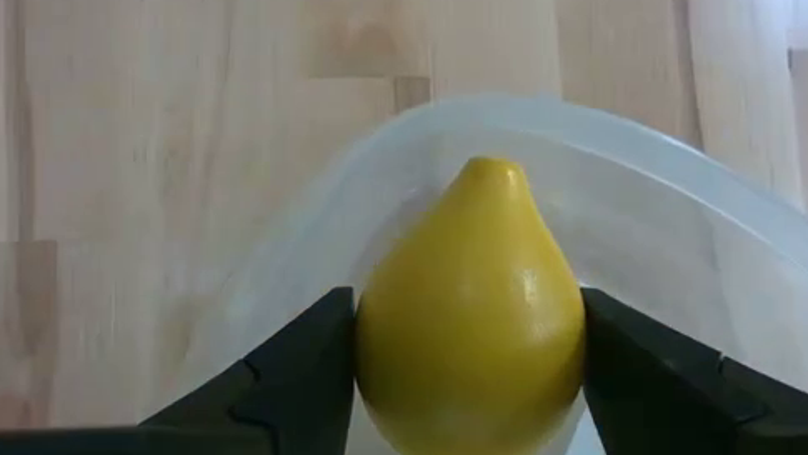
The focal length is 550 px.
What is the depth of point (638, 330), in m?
0.086
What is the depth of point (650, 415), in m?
0.078
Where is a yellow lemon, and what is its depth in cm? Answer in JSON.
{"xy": [468, 315], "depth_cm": 8.5}
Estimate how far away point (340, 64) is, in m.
0.168
